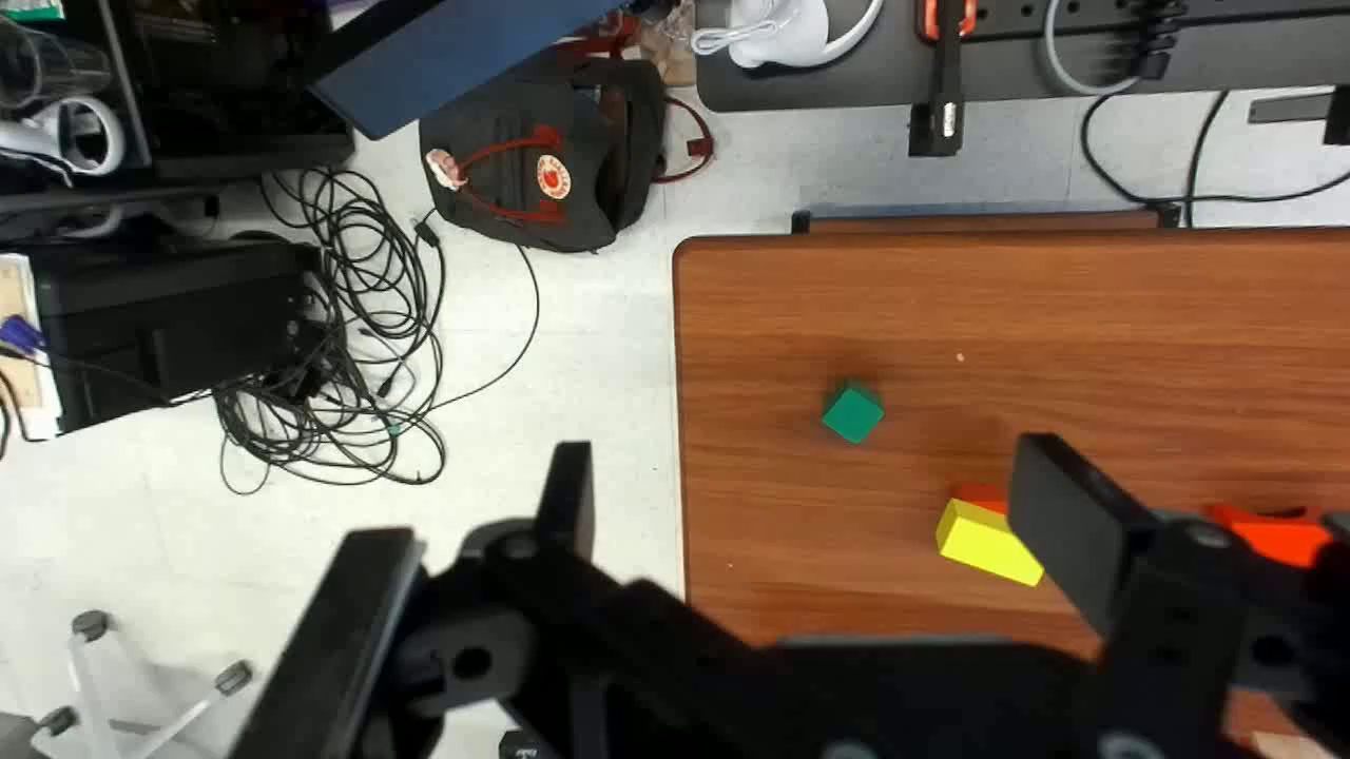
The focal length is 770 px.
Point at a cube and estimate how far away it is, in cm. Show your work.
Location: (855, 412)
Endpoints: (838, 433), (869, 392)
Apparent size = sqrt((869 - 838)**2 + (433 - 392)**2) = 51 px
Real size ~ 3.5 cm
Depth = focal length * real size / apparent size = 770 * 3.5 / 51 = 52.8 cm
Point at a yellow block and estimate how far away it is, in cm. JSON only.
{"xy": [977, 541], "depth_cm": 49.2}
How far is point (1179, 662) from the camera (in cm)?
8.0
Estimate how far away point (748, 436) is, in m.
0.57
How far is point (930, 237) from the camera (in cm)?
51.2
